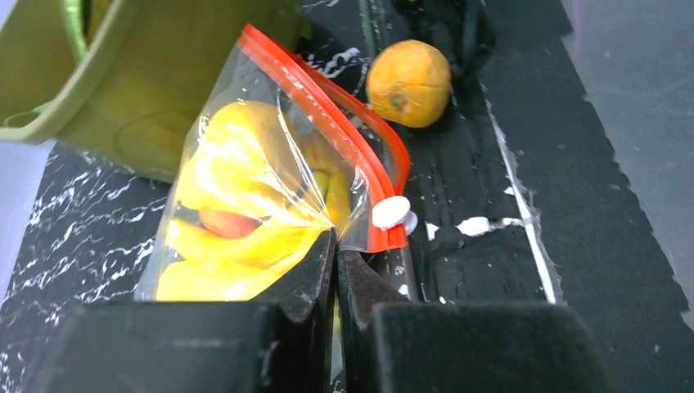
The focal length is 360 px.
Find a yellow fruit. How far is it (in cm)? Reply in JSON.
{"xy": [408, 78], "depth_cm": 23.2}
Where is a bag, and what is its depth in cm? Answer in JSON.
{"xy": [241, 220], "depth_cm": 19.8}
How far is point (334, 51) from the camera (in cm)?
35.4
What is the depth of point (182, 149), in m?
0.28
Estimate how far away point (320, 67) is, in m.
0.36
